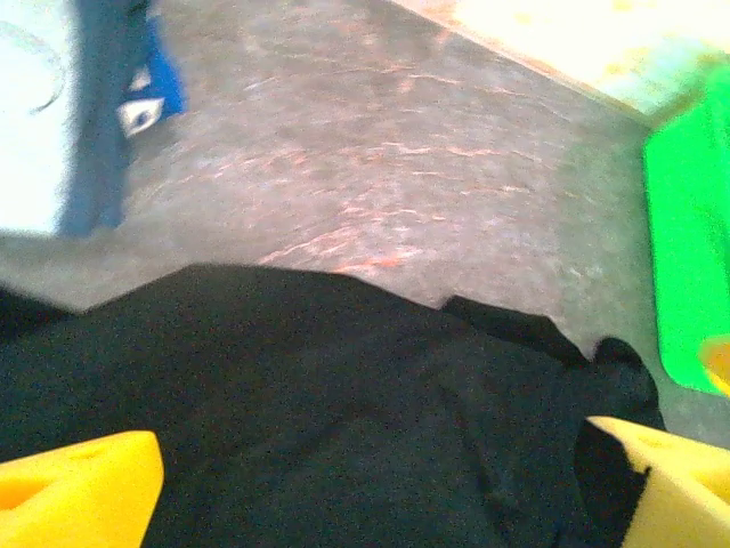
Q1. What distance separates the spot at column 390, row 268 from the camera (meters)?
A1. approx. 0.36 metres

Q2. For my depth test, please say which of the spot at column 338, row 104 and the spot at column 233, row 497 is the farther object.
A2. the spot at column 338, row 104

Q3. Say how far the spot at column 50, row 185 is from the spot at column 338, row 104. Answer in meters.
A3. approx. 0.23 metres

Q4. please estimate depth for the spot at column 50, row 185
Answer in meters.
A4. approx. 0.21 metres

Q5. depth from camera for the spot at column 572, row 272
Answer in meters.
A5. approx. 0.46 metres

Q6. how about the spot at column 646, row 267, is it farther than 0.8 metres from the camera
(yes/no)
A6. no

